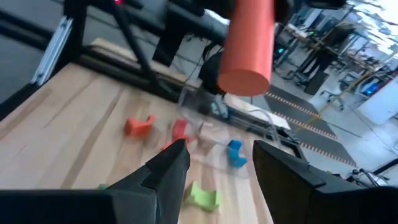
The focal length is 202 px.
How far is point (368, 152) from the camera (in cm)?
363.5
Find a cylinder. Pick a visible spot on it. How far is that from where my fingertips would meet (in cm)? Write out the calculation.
Where the fingertips would meet: at (221, 147), depth ≈ 10.9 cm
Cylinder: at (249, 43), depth ≈ 10.6 cm
Ahead = object depth − fingertip depth = 10.6 − 10.9 = -0.3 cm
Right of the fingertips ≈ 1.4 cm
Down from the fingertips ≈ -5.5 cm
Distance = √(ahead² + right² + down²) = √((-0.3)² + 1.4² + (-5.5)²) = 5.7 cm
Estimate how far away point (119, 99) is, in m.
0.48
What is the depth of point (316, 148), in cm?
278.5
